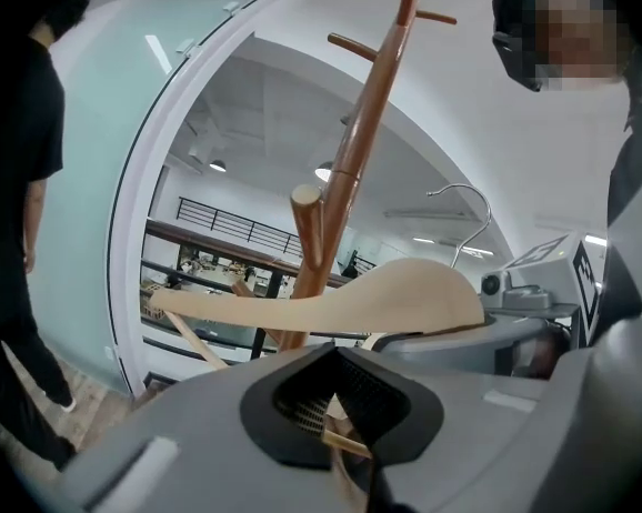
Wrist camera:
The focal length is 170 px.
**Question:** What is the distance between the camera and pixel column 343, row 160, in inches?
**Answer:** 6

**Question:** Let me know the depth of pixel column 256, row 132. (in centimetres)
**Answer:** 408

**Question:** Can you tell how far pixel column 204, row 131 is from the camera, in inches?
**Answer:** 110

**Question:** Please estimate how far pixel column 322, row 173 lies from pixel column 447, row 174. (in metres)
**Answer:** 1.84

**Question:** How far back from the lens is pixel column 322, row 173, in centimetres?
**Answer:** 257

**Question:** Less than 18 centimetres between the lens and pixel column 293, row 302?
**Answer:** Yes.

